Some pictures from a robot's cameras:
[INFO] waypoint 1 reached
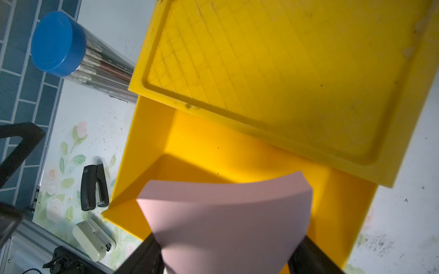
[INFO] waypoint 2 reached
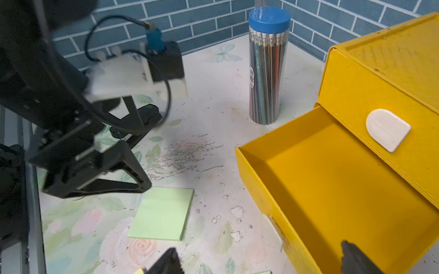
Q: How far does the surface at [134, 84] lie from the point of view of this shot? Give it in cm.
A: 20.9 cm
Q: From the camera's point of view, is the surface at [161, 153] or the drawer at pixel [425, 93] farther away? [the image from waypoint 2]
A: the surface at [161, 153]
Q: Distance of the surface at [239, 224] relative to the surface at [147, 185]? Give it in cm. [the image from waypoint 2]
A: 15.9 cm
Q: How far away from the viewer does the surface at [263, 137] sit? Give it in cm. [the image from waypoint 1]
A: 10.1 cm
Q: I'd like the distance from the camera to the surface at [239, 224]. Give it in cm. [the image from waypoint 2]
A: 33.6 cm
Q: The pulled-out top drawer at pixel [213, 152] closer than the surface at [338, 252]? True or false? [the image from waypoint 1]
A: false
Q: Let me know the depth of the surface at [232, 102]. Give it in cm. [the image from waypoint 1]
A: 10.8 cm
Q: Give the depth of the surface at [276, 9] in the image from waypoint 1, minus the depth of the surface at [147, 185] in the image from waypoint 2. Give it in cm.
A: -14.4 cm
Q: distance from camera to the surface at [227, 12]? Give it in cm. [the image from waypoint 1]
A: 11.3 cm
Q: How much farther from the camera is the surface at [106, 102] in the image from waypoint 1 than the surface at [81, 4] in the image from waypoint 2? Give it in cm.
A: 27.2 cm
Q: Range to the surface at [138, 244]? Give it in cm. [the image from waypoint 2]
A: 33.9 cm
